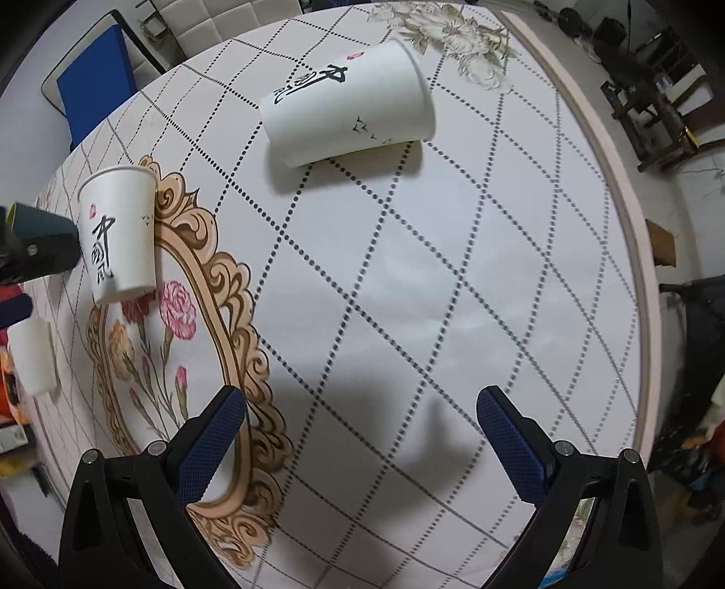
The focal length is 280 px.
- How far away from the viewer does the spot at pixel (464, 398) sit, in cm?
- 21.4 cm.
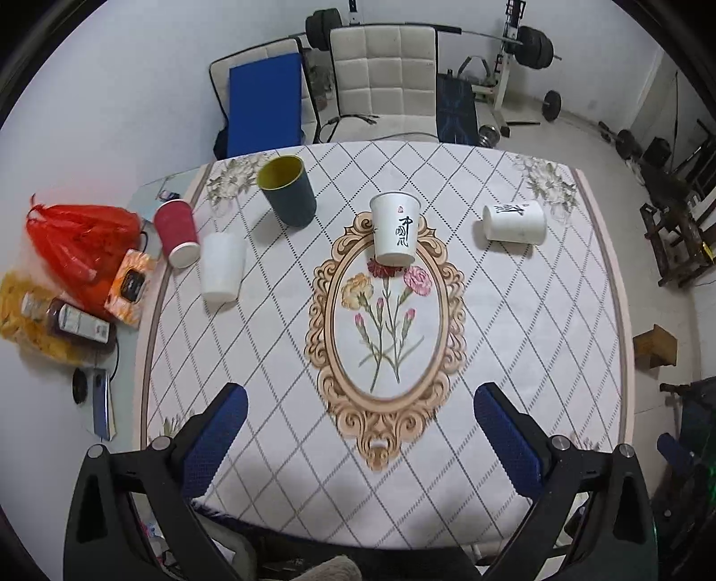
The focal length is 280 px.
- How far away from the viewer does the spot at pixel (509, 394) sit, in cm?
- 31.9 cm.
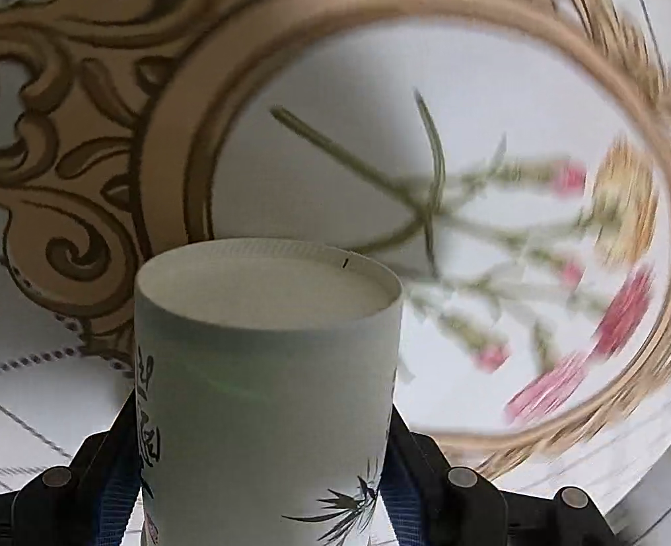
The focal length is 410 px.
- How far away from the viewer does the spot at pixel (247, 367) sit, in cm?
- 6.3 cm.
